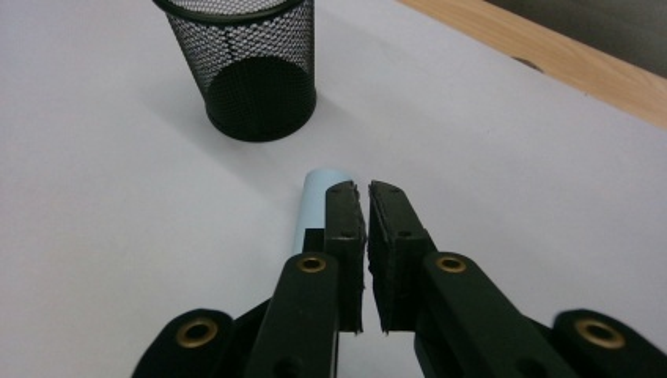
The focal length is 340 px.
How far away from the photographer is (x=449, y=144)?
245 mm

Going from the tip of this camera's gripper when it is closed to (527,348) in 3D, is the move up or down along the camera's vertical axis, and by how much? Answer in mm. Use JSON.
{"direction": "down", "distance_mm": 17}

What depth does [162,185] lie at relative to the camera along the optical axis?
22.0 cm

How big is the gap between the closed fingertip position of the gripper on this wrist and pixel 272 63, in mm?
115

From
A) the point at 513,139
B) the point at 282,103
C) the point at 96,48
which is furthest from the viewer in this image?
the point at 96,48

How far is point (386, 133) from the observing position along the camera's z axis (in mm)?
248

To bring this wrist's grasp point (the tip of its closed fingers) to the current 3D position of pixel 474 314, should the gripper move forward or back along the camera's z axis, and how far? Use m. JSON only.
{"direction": "back", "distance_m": 0.056}

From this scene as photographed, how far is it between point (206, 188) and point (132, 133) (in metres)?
0.074

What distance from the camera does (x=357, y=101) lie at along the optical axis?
262 millimetres

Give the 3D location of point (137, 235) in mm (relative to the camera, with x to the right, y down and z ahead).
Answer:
(-116, 28, 203)

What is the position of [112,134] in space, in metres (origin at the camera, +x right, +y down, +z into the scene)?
(-0.155, -0.038, 0.239)

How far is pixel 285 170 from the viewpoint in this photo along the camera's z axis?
0.751ft

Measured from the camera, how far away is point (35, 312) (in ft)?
0.589

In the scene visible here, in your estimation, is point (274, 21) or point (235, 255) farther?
point (235, 255)

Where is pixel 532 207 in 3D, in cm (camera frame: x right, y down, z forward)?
(13.0, 1.2, 22.1)

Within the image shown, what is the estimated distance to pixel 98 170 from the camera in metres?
0.224

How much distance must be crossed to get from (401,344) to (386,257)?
12.2 cm

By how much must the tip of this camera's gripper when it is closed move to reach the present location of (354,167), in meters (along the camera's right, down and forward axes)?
(0.006, -0.021, 0.120)

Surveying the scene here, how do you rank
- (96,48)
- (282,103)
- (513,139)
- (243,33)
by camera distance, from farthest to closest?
(96,48) > (513,139) > (282,103) > (243,33)

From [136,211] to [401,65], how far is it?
22.6 centimetres

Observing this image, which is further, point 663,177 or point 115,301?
point 663,177

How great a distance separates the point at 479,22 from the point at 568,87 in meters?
0.116

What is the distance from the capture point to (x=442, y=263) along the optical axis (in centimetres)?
7.2

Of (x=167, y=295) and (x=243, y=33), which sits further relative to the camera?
(x=167, y=295)

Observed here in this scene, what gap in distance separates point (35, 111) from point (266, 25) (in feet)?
0.664

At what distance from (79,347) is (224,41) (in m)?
0.170

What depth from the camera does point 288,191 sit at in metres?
0.221
